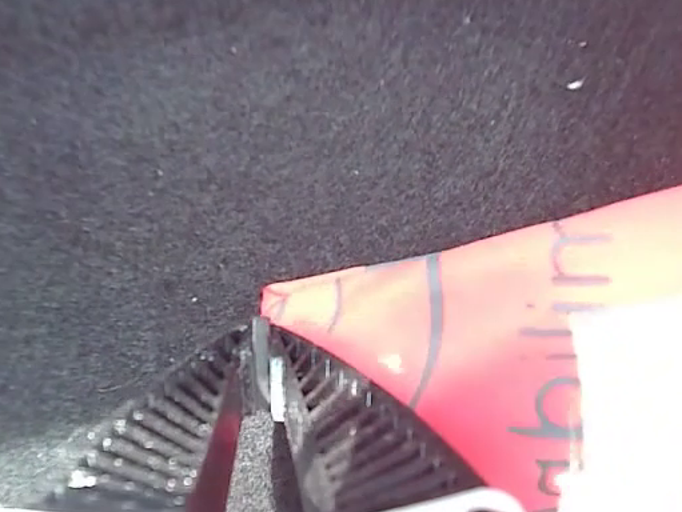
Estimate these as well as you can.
[request] Between the surface at 208,280 and the surface at 228,352, what's closest to the camera?
A. the surface at 228,352 B. the surface at 208,280
[reply] A
[request] I need to know: is the surface at 543,326 over 30 centimeters from the camera?
A. Yes B. No
[reply] B
[request] How far does the surface at 577,172 lie from the point of view of this shot?
A. 34.2 centimeters B. 16.3 centimeters
[reply] B
[request] Do you think the red shirt seen at 469,328 or the surface at 99,468 is closer to the camera?
A. the surface at 99,468 B. the red shirt seen at 469,328
[reply] A
